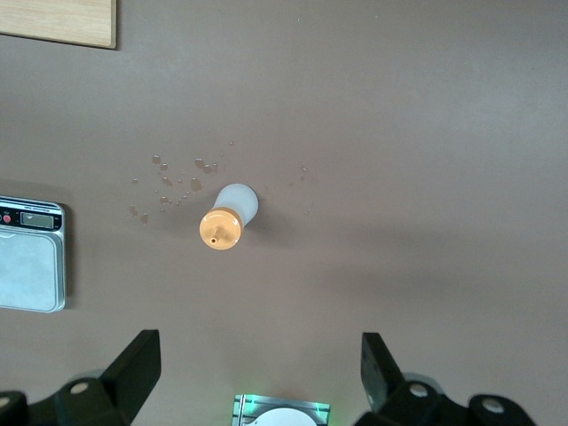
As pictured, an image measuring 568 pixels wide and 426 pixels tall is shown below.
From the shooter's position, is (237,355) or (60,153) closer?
(60,153)

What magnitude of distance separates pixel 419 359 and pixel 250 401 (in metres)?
0.35

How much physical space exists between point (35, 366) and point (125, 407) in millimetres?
743

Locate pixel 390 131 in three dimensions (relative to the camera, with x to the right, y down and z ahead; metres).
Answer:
(0.171, -0.136, 0.565)

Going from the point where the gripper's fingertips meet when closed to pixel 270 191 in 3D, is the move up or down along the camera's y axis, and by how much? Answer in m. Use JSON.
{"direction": "up", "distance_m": 0.100}

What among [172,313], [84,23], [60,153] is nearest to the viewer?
[84,23]

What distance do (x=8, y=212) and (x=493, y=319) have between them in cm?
89.0

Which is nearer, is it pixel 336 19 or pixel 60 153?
pixel 336 19

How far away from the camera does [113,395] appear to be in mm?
113

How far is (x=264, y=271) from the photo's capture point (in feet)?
2.05

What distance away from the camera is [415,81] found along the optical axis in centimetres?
54.5

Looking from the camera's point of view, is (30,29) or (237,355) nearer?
(30,29)

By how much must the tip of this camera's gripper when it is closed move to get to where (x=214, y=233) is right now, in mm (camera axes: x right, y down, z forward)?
(-78, -36, 259)

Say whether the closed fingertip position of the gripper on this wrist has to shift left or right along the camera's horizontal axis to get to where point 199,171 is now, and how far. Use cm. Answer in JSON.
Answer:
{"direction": "left", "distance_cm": 13.6}

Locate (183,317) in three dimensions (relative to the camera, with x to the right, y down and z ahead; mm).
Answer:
(-194, 194, 647)

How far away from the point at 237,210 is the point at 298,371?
15.33 inches

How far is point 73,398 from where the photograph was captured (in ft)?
0.33

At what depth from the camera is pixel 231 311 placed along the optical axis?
64.3 centimetres

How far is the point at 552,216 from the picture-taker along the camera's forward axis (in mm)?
599

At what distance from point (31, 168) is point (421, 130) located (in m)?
0.66

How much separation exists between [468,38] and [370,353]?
57.5 cm

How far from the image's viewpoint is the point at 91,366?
0.67 metres

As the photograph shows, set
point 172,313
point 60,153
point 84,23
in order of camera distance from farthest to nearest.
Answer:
point 172,313 > point 60,153 > point 84,23

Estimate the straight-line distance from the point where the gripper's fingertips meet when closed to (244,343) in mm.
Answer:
536

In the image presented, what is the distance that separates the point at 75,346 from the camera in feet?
2.17

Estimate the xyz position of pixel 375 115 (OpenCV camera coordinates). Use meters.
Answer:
(0.146, -0.161, 0.558)

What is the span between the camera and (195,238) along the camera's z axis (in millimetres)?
609
